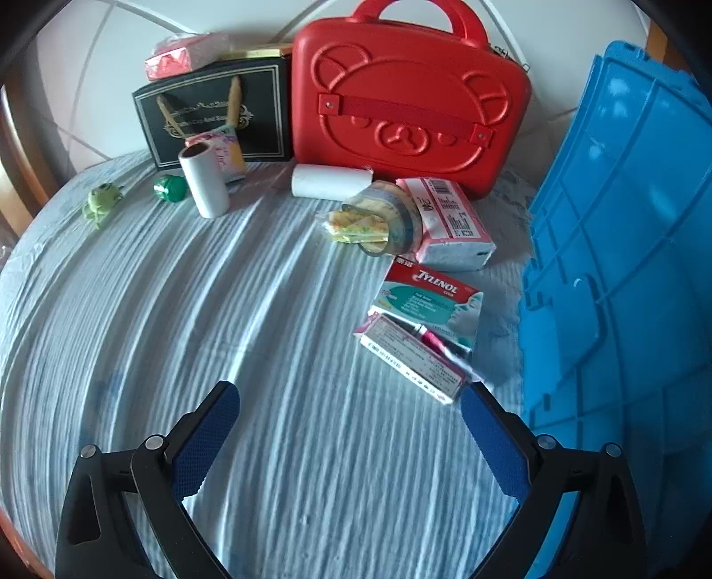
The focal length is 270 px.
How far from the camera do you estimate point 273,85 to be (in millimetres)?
278

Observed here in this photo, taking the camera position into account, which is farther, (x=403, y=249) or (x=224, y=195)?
(x=224, y=195)

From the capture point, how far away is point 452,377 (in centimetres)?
22.6

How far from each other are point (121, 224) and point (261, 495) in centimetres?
44.0

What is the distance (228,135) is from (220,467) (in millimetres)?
407

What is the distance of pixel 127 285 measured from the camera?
0.864 ft

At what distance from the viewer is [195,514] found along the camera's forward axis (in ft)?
0.52

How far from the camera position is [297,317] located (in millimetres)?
262

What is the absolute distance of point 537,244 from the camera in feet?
0.63

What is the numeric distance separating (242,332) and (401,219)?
18.5 cm

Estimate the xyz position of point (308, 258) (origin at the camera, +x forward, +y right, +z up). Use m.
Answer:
(0.298, -0.047, 0.051)

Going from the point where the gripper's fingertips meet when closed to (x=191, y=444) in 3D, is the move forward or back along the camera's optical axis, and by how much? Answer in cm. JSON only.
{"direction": "back", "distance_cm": 6.1}

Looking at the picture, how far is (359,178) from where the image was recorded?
0.32 metres

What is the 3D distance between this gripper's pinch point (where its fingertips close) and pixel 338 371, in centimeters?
11.3

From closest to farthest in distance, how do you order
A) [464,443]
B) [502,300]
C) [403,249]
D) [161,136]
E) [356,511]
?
[356,511]
[464,443]
[403,249]
[502,300]
[161,136]

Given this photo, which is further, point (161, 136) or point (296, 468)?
point (161, 136)

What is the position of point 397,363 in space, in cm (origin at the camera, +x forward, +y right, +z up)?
(23.4, 4.1, -5.2)

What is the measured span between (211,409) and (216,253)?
25.5 centimetres

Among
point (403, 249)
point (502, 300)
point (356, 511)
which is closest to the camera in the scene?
point (356, 511)

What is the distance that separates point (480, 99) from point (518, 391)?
1.060 ft

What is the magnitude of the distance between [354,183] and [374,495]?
0.33m

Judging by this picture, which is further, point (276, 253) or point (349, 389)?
point (276, 253)

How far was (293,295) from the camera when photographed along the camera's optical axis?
274 mm

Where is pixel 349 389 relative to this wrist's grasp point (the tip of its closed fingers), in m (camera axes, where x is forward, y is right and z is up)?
(0.102, -0.002, -0.038)

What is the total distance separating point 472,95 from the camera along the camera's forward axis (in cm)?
21.8

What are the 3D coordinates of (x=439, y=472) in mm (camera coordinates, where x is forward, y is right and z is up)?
(197, 77, -146)

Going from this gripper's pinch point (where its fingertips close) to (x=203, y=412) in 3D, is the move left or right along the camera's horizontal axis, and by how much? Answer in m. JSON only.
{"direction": "left", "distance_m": 0.054}
